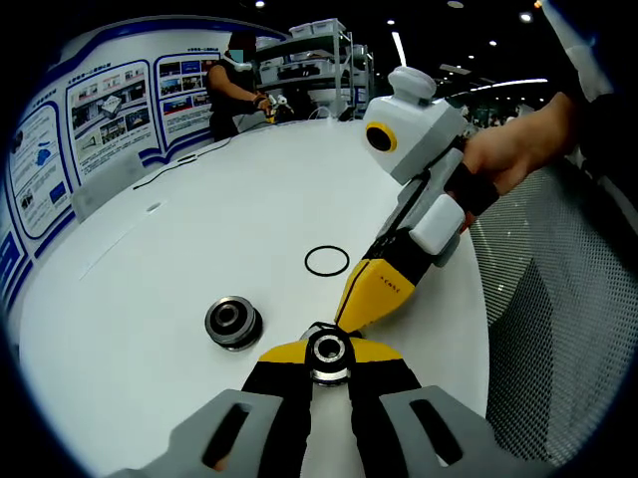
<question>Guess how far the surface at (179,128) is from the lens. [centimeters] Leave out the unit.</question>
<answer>163.8</answer>
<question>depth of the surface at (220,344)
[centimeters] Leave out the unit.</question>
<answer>12.5</answer>
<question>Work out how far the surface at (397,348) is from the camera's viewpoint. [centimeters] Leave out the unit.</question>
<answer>13.3</answer>
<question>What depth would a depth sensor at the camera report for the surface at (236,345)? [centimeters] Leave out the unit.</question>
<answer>13.0</answer>
